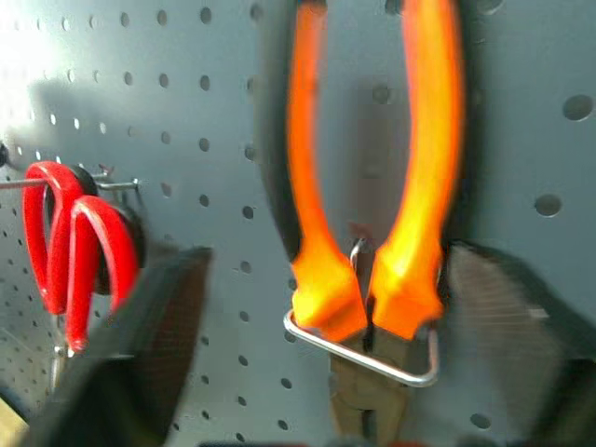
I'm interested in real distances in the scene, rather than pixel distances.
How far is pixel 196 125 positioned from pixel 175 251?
6.4 centimetres

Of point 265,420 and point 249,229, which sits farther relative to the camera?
point 265,420

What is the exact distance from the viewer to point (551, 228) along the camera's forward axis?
99 mm

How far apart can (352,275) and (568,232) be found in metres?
0.059

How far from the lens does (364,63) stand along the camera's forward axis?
0.370 feet

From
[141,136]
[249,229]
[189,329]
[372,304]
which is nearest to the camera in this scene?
[189,329]

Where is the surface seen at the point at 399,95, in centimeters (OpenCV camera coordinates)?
(3.2, -3.8, 10.9)

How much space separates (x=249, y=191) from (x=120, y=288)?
0.229 feet

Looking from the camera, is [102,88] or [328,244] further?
[102,88]

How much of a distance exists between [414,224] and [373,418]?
0.212 ft

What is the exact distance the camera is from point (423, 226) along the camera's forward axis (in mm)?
98

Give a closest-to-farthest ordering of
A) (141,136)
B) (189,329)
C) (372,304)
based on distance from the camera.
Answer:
(189,329) < (372,304) < (141,136)

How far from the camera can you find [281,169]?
3.49 inches

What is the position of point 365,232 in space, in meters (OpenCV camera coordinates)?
(0.025, 0.003, 0.126)

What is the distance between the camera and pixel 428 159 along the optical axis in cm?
9.6

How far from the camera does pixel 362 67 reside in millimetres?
113

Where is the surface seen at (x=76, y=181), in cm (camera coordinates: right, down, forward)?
(-10.7, -2.1, 17.9)

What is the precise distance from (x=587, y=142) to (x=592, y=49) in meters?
0.022

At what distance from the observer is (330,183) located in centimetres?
12.9

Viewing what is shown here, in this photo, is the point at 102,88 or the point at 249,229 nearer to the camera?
the point at 249,229

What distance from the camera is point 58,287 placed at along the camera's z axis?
0.182m

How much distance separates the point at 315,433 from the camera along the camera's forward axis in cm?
16.3

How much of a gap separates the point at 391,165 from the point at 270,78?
0.169 ft
